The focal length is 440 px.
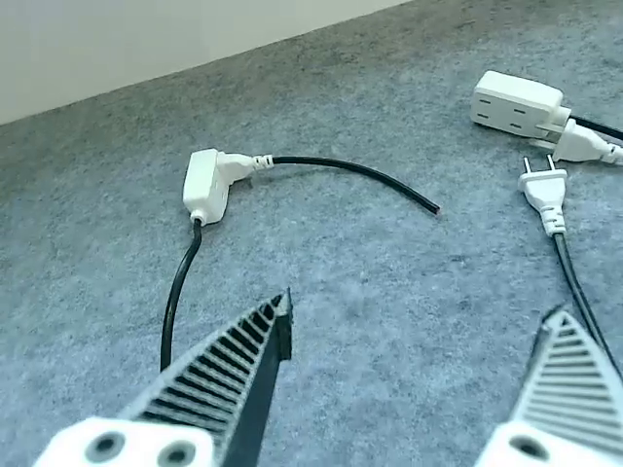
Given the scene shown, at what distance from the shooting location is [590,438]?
7.6cm

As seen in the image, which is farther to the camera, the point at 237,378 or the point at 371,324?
the point at 371,324

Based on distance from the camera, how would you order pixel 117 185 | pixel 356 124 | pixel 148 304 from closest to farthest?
pixel 148 304 → pixel 356 124 → pixel 117 185

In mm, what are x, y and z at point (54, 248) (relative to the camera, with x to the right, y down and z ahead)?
(-192, 11, 332)

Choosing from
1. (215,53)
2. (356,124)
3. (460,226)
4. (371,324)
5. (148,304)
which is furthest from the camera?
(215,53)

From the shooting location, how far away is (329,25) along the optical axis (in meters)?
0.426

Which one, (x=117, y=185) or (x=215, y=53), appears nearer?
(x=117, y=185)

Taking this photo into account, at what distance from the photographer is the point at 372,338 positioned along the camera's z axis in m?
0.225

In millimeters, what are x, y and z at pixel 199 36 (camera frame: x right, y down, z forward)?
(-109, -193, 430)

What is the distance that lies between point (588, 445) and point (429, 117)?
0.267 meters

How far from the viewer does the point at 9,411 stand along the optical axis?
257mm

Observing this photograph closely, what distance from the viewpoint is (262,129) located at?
353 mm

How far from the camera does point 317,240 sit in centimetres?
27.1

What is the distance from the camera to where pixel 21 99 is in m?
0.462

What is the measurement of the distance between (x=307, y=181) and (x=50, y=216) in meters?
0.217

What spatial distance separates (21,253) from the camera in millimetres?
338

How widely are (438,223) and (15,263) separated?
12.19 inches

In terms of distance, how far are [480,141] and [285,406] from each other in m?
0.201

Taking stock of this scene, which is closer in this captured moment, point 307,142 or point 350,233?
point 350,233

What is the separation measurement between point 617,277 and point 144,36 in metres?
0.432

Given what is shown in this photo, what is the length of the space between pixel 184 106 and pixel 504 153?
27.9 cm

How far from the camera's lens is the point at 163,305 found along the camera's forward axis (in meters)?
0.273

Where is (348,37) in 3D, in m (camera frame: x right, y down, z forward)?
(0.034, -0.180, 0.402)
